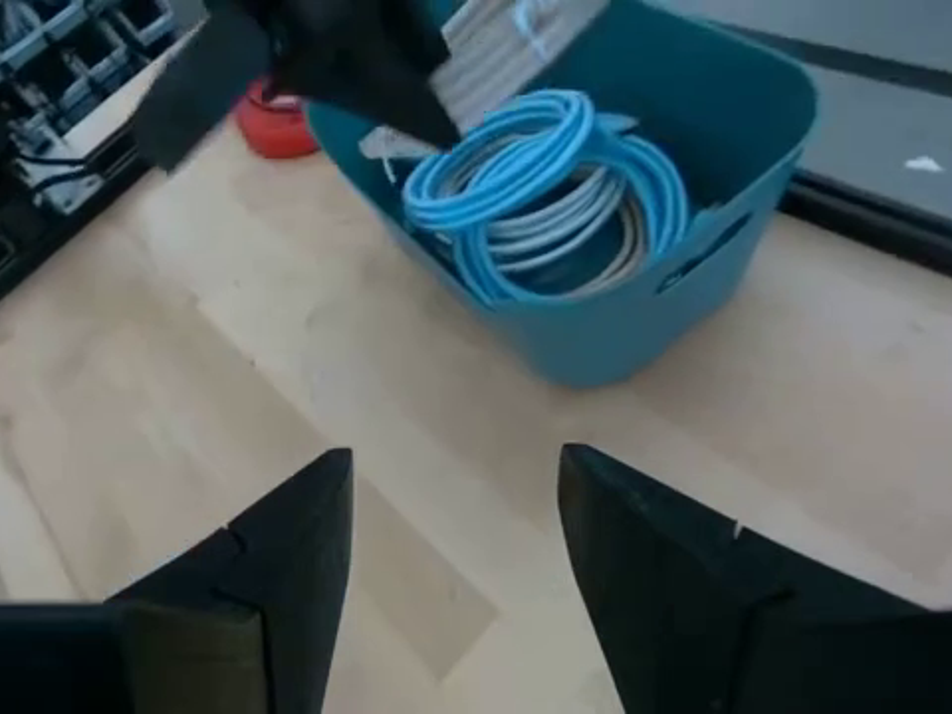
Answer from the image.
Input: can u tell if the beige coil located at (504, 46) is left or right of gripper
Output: right
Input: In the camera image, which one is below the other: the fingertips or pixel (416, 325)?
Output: the fingertips
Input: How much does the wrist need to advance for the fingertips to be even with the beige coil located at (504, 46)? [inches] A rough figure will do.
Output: 7
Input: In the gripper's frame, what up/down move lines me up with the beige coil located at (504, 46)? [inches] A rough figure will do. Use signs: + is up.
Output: 3
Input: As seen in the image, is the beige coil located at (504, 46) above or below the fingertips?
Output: above
